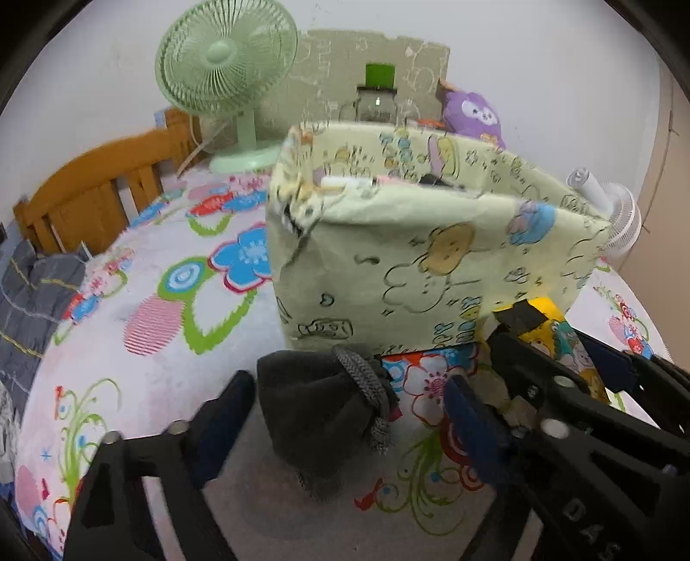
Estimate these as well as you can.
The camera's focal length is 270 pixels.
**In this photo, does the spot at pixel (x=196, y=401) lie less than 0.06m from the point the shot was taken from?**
No.

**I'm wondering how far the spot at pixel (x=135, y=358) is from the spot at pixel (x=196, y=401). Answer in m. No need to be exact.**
0.06m.

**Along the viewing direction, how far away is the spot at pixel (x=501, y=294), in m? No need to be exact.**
0.12m.

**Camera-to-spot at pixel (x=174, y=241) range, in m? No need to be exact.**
0.23m.

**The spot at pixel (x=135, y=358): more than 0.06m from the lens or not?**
Yes.

